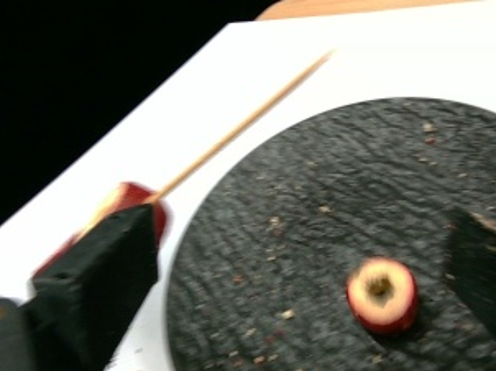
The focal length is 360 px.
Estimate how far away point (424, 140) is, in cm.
20.2
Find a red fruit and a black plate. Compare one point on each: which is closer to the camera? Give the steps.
Red fruit: at (381, 286), depth ≈ 15.0 cm
Black plate: at (340, 194), depth ≈ 21.3 cm
Comparison: 15.0 < 21.3
Closer to the camera: red fruit
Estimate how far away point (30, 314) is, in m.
0.060
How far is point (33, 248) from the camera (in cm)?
37.8
